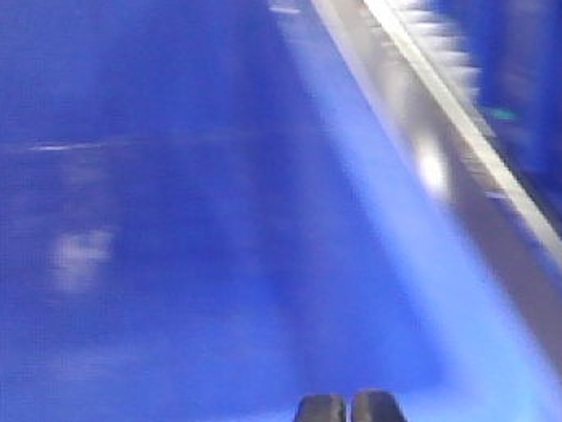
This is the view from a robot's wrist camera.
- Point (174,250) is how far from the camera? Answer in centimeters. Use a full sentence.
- Seen from the camera, point (174,250) lies at a depth of 47.5 centimeters.
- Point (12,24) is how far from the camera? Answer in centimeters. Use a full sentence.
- Seen from the camera, point (12,24) lies at a depth of 54.4 centimeters.
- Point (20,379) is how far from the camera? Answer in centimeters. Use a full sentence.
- Seen from the camera, point (20,379) lies at a depth of 39.0 centimeters.
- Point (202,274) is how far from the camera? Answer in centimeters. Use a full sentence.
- Seen from the camera, point (202,274) lies at a depth of 45.4 centimeters.
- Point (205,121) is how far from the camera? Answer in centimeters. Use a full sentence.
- Seen from the camera, point (205,121) lies at a depth of 59.4 centimeters.
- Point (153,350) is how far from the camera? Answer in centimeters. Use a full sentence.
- Seen from the camera, point (153,350) lies at a depth of 40.2 centimeters.
